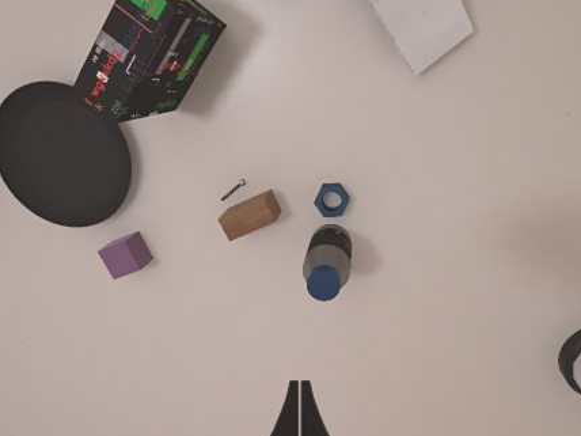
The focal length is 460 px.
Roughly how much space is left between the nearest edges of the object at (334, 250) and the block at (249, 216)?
4.2 centimetres
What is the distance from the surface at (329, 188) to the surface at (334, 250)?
7.4 centimetres
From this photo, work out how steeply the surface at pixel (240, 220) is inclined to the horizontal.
0°
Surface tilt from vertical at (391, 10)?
55°
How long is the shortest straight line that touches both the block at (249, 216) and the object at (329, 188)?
3.9 centimetres
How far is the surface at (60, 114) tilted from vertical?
90°
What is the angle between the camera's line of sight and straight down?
19°
